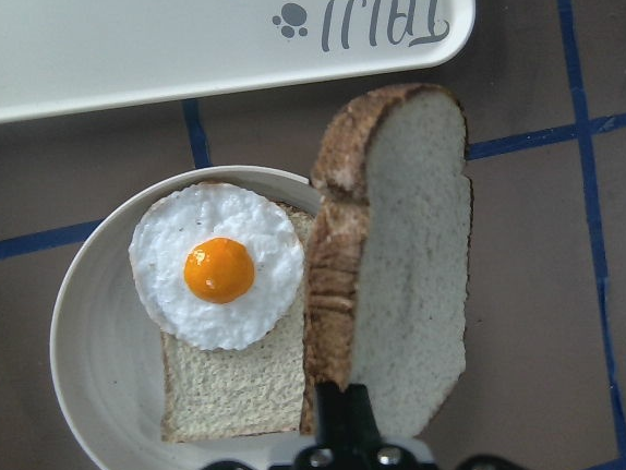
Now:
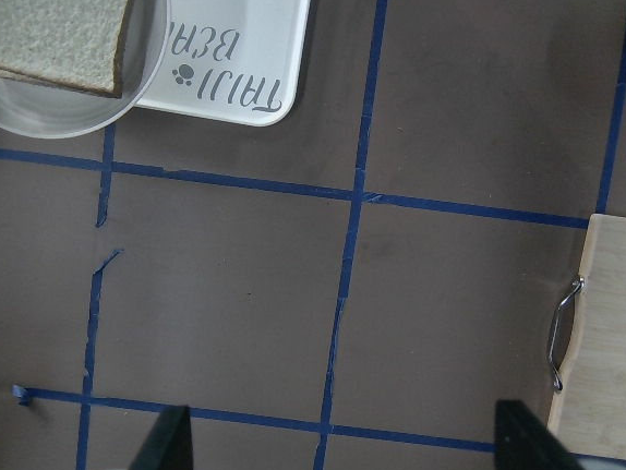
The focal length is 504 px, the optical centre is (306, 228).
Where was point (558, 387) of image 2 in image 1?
out of view
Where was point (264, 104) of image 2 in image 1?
[424, 31]
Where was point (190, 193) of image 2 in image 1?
hidden
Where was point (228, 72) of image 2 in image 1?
out of view
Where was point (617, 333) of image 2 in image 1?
out of view
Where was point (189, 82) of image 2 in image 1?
[303, 30]
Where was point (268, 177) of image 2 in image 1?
hidden
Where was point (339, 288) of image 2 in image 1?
[594, 267]
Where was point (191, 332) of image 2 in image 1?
hidden
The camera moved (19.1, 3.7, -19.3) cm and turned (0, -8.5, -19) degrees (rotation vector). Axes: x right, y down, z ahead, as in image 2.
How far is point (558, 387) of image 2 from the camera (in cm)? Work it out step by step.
Match in image 1: out of view, so can't triangulate
Depth: about 49.9 cm
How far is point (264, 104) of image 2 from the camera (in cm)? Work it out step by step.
Match in image 1: (424, 31)
Lens distortion: small
Corrected for the turn = (424, 31) rotated by (0, 8.5, 19) degrees = (568, 84)
Parallax in x = 568 - 264 = 304 px
Pixels from centre = 568 - 306 = 262 px
Depth = (focal length * move right - pixels from centre * move ahead) / parallax = (504 * 19.1 - 262 * (-19.3)) / 304 = (9626.4 - (-5056.6)) / 304 = 14683 / 304 = 48.3 cm
